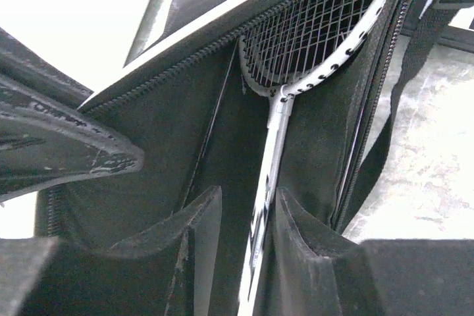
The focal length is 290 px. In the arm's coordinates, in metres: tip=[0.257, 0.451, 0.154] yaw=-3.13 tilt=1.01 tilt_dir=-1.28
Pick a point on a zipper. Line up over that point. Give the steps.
Zipper: at (340, 212)
Where the gripper would land: (310, 186)
Gap right in the picture ≈ 0.042 m
Gap up in the picture ≈ -0.012 m
Picture right, in the arm's axes = (cos(yaw), sin(yaw)) = (cos(-3.13), sin(-3.13)) = (-1.000, -0.012)
Picture up, in the arm's axes = (-sin(yaw), cos(yaw)) = (0.012, -1.000)
Move = gap right × picture right + gap up × picture up = 0.042 × (-1.000, -0.012) + (-0.012) × (0.012, -1.000) = (-0.042, 0.011) m
Target = tip + move = (0.257, 0.451) + (-0.042, 0.011) = (0.215, 0.462) m
Length of the move = √((-0.042)² + 0.011²) = 0.043 m
Lined up before moving (within 0.02 m)? 0.043 ≥ 0.02, so no
